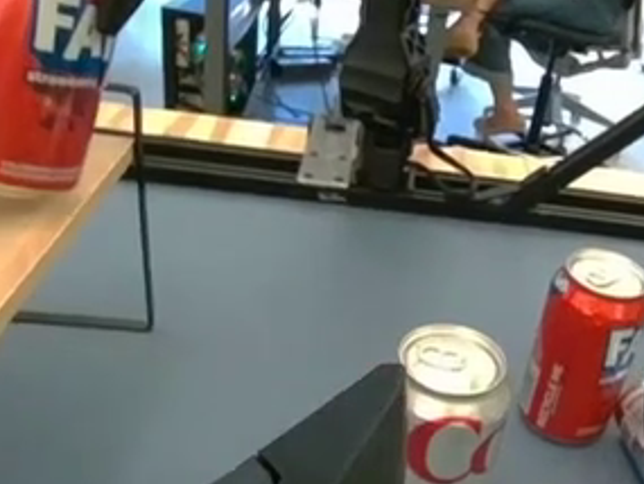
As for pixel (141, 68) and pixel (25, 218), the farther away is pixel (141, 68).
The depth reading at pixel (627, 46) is 96.6 inches.
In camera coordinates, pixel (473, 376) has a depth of 13.8 inches.
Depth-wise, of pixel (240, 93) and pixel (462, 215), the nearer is pixel (462, 215).
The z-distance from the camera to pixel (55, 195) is 16.6 inches.
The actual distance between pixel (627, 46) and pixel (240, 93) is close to 54.6 inches.
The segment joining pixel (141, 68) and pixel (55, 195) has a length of 123.2 inches.
